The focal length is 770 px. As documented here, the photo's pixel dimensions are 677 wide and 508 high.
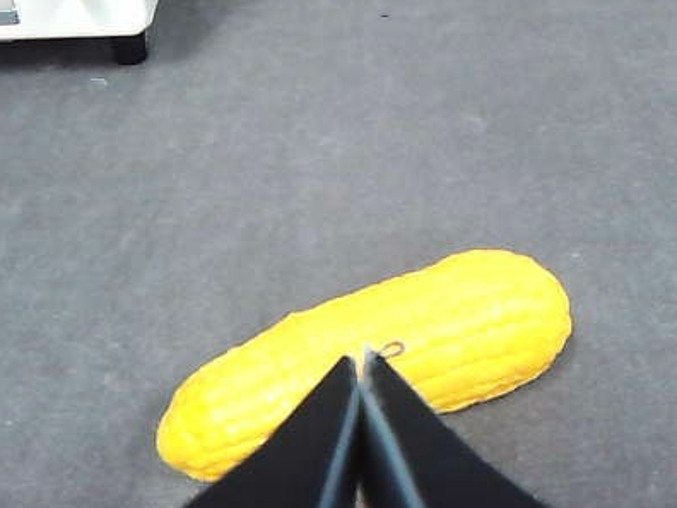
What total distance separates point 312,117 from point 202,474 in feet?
0.701

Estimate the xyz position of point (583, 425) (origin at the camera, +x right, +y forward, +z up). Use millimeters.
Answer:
(79, 248, -55)

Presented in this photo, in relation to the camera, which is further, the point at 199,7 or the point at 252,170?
the point at 199,7

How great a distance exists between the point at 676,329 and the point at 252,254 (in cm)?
16.4

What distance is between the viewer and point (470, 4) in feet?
1.594

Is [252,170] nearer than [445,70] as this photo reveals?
Yes

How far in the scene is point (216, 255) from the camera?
31.3 centimetres

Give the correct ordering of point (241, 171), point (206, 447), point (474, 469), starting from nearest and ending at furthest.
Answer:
point (474, 469), point (206, 447), point (241, 171)

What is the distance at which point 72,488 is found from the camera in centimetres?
23.7

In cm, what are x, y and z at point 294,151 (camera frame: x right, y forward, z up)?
(-2.1, 36.6, 4.9)

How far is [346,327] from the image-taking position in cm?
23.2

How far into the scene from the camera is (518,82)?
41.2 centimetres

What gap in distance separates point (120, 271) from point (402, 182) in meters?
0.128

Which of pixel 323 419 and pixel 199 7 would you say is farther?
pixel 199 7

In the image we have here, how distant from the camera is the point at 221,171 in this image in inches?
13.99

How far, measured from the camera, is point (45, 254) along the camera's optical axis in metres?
0.315

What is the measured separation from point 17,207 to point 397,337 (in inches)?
7.67

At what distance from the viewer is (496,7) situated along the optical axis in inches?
18.93

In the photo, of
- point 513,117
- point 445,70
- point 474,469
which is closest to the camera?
point 474,469

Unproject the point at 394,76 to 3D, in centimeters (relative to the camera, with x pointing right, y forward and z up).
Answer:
(3.0, 41.8, 9.8)

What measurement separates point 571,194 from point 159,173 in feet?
0.611

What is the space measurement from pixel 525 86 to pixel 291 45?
13.8 cm

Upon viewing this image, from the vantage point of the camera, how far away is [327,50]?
442 millimetres
